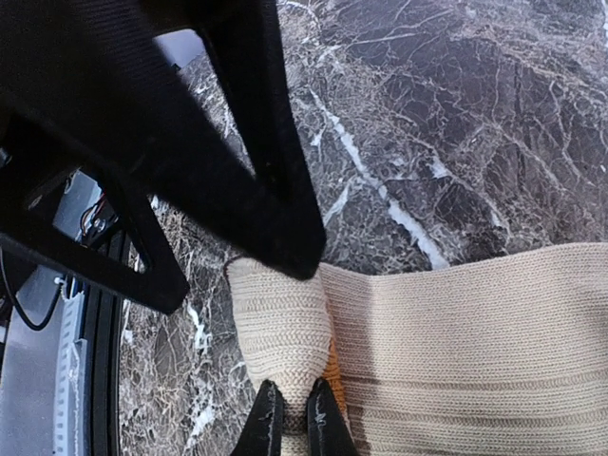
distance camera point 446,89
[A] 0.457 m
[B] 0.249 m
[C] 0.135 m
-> C
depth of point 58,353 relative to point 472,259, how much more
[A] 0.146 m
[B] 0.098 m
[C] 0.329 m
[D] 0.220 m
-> A
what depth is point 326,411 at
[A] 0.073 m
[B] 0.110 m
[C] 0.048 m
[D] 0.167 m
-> A
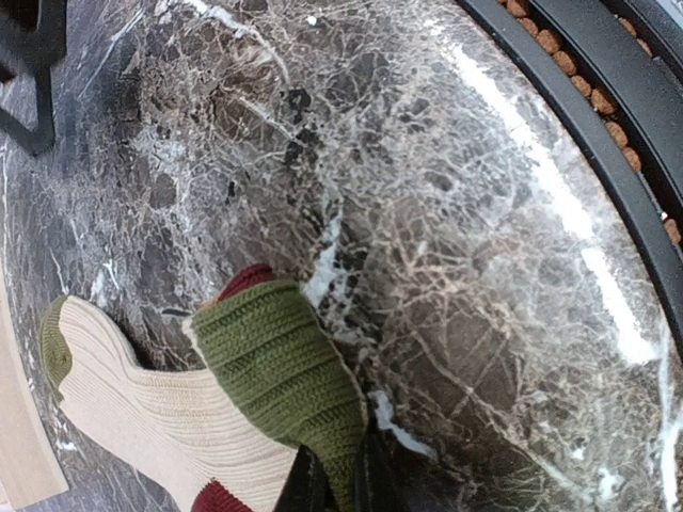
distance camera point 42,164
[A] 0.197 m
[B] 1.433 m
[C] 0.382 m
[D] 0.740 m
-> A
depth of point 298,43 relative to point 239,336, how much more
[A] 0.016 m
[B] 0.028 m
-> B
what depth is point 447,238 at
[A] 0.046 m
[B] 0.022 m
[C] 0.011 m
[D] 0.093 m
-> D
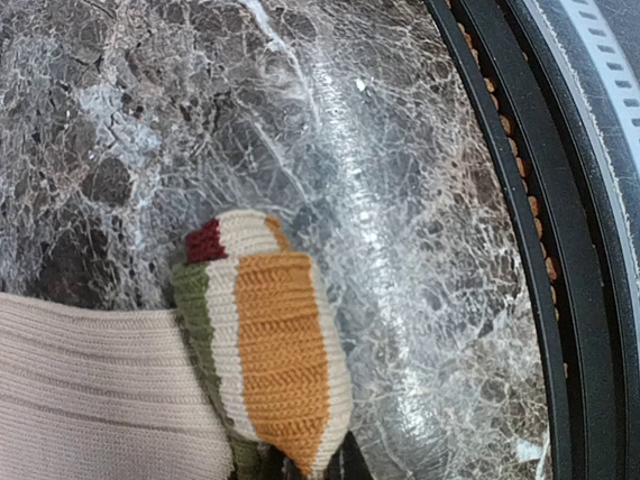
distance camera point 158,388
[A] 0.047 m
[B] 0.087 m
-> B
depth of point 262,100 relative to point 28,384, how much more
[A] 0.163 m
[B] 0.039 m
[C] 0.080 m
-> B
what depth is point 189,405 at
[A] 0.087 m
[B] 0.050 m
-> A
